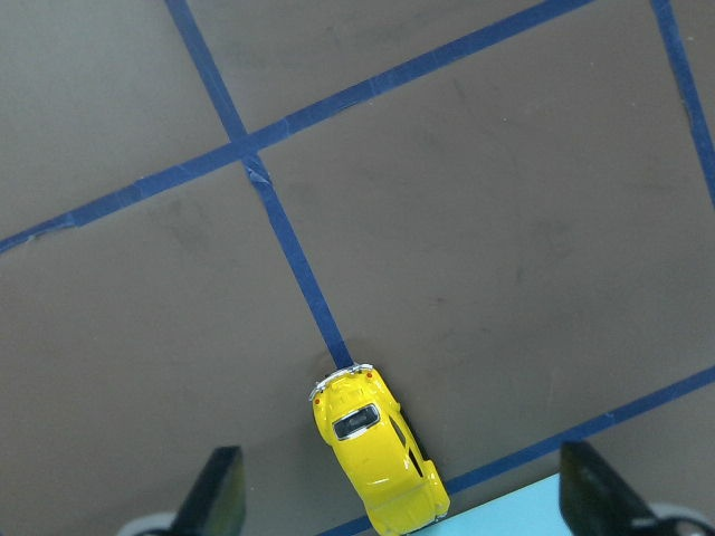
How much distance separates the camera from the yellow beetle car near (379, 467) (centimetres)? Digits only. 27.8
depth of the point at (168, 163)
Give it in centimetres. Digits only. 28.4
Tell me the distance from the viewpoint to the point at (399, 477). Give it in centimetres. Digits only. 28.0
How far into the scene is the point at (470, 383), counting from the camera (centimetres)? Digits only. 31.3
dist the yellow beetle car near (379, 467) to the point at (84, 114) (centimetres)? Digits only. 24.6
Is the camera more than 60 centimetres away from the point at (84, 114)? No
